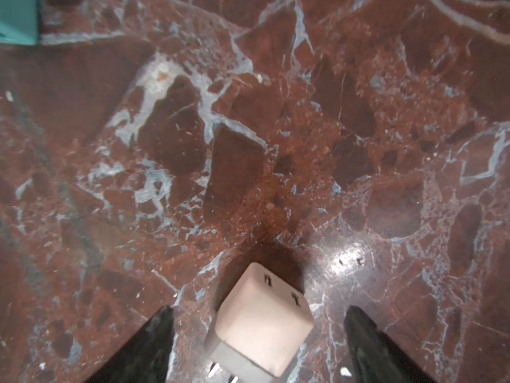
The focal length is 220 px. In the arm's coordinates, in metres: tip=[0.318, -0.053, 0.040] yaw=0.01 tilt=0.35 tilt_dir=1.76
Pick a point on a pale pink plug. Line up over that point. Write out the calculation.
Pale pink plug: pixel (259, 325)
Going straight down, the gripper lands at: (256, 298)
Gap right in the image ≈ 0.002 m
Gap up in the image ≈ -0.013 m
Image right, in the arm's axes = (cos(yaw), sin(yaw)) = (cos(0.01), sin(0.01)) = (1.000, 0.010)
Image up, in the arm's axes = (-sin(yaw), cos(yaw)) = (-0.010, 1.000)
Move = gap right · image right + gap up · image up = 0.002 · (1.000, 0.010) + (-0.013) · (-0.010, 1.000) = (0.002, -0.013) m
Goal = tip + move = (0.318, -0.053) + (0.002, -0.013) = (0.320, -0.066) m
Distance to move = √(0.002² + (-0.013)²) = 0.013 m
Lined up before the move (within 0.02 m)? 0.013 < 0.02, so yes
